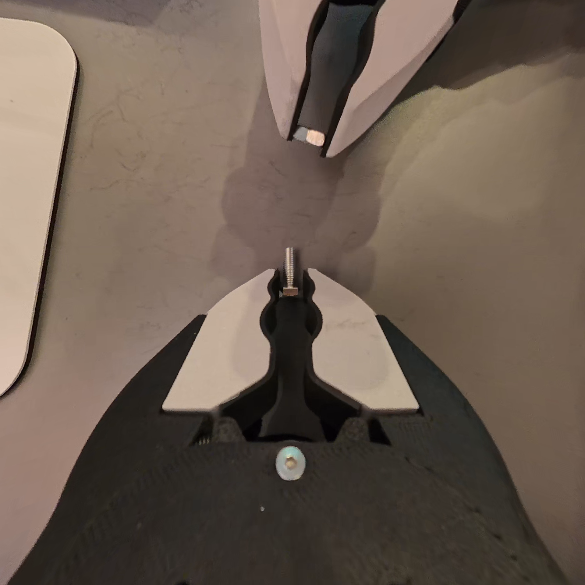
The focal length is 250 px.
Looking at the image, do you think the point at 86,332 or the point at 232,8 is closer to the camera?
the point at 86,332

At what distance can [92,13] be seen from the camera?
157mm

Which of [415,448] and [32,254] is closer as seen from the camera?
[415,448]

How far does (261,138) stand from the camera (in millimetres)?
155

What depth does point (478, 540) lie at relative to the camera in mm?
40

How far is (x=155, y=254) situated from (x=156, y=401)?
4.07 inches

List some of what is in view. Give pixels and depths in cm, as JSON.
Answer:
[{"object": "bolt", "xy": [290, 269], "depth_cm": 13.9}]

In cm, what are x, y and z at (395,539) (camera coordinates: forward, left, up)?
(4.0, -1.7, -4.0)

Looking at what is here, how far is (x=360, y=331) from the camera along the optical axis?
86 millimetres

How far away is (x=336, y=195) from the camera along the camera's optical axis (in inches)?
6.07

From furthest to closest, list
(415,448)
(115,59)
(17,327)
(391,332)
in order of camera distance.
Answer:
1. (115,59)
2. (17,327)
3. (391,332)
4. (415,448)

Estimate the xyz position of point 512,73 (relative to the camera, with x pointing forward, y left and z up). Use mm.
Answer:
(172, -154, 154)

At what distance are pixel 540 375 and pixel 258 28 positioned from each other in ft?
0.94

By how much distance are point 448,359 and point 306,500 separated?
0.14 metres

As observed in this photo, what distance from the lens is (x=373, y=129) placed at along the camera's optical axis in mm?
161

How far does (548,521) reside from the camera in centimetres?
13.9

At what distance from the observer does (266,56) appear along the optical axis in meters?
0.09

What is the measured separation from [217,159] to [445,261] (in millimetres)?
155
